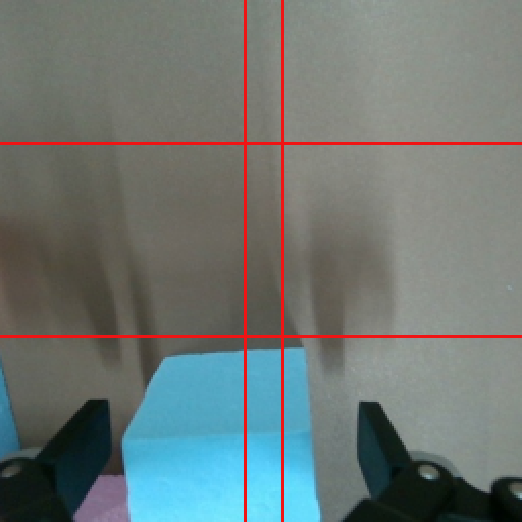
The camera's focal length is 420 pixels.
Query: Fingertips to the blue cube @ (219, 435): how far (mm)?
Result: 49 millimetres
